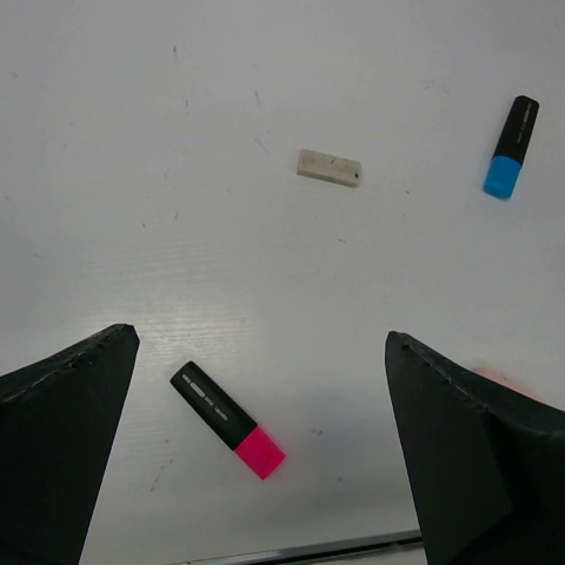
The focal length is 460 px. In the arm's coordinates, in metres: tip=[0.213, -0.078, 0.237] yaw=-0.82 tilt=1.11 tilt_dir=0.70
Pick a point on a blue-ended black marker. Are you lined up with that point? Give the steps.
Blue-ended black marker: pixel (510, 152)
Going straight down, the gripper lands at: (239, 370)
Gap right in the image: about 0.237 m
Gap up in the image: about 0.195 m
Image right, in the arm's axes = (cos(yaw), sin(yaw)) = (cos(-0.82), sin(-0.82)) = (0.682, -0.731)
Image up, in the arm's axes = (-sin(yaw), cos(yaw)) = (0.731, 0.682)
Move = gap right * image right + gap up * image up = 0.237 * (0.682, -0.731) + 0.195 * (0.731, 0.682) = (0.304, -0.040) m
New position = tip + move = (0.213, -0.078) + (0.304, -0.040) = (0.517, -0.118) m
Distance to move = sqrt(0.304^2 + (-0.040)^2) = 0.307 m
Lined up (within 0.02 m)? 0.307 >= 0.02, so no
